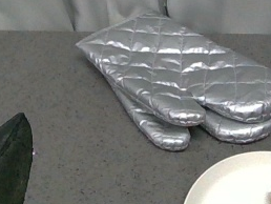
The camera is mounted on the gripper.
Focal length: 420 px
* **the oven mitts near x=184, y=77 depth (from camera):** 54.5 centimeters.
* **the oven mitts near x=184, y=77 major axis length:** 28.1 centimeters.
